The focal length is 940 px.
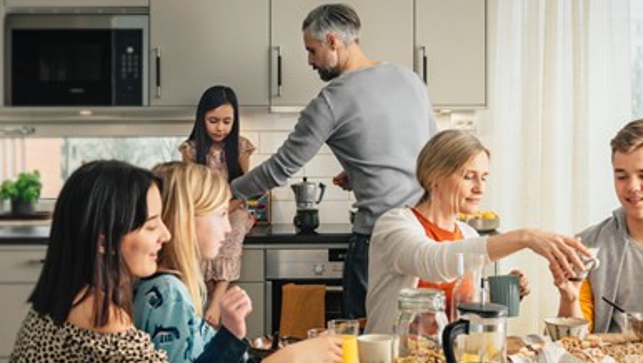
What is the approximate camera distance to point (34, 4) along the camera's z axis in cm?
416

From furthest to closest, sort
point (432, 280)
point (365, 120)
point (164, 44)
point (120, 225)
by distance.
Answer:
point (164, 44) → point (365, 120) → point (432, 280) → point (120, 225)

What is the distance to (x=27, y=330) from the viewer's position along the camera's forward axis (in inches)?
67.3

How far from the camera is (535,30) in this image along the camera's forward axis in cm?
440

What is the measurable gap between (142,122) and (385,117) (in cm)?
166

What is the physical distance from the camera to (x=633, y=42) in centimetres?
464

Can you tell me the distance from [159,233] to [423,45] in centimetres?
269

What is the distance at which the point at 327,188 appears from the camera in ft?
14.9

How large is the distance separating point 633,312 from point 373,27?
2123mm

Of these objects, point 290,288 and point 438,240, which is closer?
point 438,240

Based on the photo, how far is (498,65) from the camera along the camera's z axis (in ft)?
14.6

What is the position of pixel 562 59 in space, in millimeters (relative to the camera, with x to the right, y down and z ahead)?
(1099, -559, 4408)

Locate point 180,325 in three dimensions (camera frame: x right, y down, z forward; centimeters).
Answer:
(-27, 28, 180)

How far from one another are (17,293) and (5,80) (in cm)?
98

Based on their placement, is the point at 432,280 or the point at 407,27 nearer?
the point at 432,280

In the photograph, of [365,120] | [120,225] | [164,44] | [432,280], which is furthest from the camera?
[164,44]

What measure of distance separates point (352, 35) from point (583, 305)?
52.6 inches

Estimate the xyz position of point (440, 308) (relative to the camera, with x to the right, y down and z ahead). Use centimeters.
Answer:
(24, 25, 188)

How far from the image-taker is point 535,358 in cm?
188

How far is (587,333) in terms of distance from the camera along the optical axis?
6.79 ft

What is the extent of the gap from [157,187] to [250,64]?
2.47 m

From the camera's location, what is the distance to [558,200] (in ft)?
14.5

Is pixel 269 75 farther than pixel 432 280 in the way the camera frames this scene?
Yes
